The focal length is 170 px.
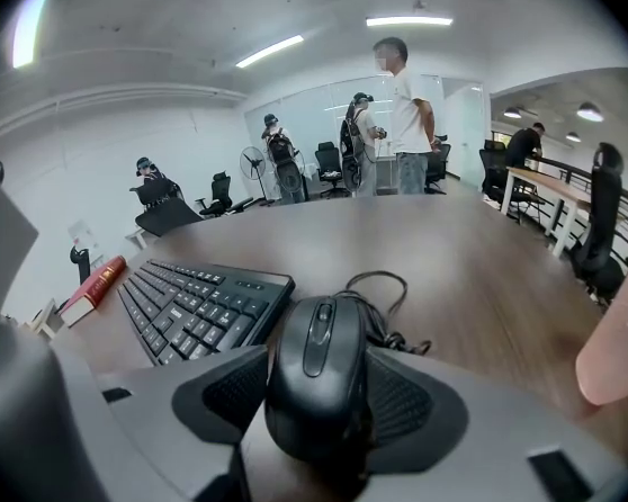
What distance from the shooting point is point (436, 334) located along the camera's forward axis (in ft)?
0.364

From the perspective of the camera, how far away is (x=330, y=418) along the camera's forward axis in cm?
5.8

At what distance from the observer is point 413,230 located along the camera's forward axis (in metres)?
0.249

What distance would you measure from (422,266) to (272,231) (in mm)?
283

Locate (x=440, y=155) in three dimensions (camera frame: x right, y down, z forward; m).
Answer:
(2.024, -1.579, 2.208)

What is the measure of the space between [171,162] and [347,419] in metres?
3.919

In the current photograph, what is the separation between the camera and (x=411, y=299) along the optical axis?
0.146 meters

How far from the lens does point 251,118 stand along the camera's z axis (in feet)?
11.881

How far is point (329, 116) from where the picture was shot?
10.199ft

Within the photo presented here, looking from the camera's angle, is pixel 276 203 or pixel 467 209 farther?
pixel 276 203

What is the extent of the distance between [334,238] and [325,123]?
398.9 centimetres

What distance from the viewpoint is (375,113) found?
2.793 m

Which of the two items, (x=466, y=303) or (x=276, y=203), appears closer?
(x=466, y=303)

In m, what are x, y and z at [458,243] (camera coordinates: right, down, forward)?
(0.203, -0.014, 0.197)

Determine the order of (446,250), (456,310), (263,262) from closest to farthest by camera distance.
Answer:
(456,310) < (446,250) < (263,262)

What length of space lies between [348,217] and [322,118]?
396.4 centimetres

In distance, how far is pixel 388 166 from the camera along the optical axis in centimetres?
300.0
